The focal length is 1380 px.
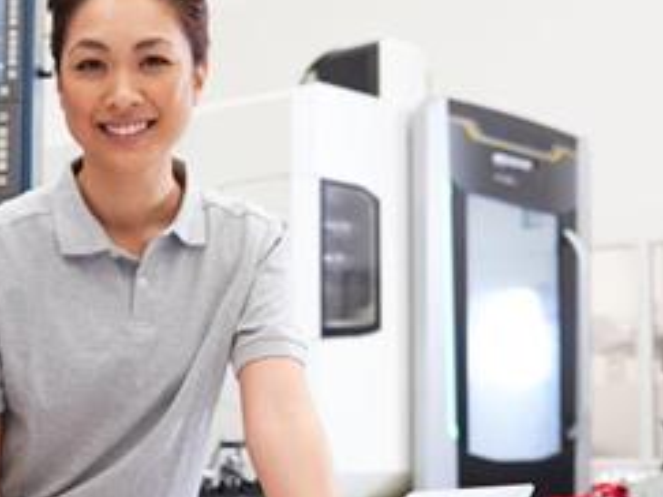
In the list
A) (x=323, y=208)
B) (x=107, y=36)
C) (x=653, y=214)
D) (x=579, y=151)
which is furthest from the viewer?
(x=653, y=214)

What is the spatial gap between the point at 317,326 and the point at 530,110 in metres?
2.98

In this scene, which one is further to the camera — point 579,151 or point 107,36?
point 579,151

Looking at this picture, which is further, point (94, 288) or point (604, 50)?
point (604, 50)

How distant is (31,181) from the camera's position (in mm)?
2111

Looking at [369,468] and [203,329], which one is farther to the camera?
[369,468]

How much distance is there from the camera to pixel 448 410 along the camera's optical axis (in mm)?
3187

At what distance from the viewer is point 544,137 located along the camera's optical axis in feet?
11.8

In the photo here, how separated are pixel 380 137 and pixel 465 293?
1.35 ft

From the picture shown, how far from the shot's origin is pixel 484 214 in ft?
11.0

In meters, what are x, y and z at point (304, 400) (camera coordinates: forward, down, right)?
(1.62, 0.18, -0.03)

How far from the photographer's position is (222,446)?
8.65 ft

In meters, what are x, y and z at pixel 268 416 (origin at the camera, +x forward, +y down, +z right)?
(1.61, 0.20, -0.07)

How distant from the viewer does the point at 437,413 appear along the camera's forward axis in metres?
3.16

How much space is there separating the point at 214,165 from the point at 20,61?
105 cm

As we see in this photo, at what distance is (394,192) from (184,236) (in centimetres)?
164

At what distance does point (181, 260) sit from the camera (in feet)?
5.34

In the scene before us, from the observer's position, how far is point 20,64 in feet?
6.87

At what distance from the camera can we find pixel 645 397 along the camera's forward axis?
17.7 feet

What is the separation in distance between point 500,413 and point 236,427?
32.1 inches

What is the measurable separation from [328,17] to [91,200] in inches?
186

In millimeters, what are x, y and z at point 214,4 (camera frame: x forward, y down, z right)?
(6052, -1061, -512)

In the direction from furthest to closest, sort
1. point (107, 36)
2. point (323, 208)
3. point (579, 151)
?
point (579, 151)
point (323, 208)
point (107, 36)
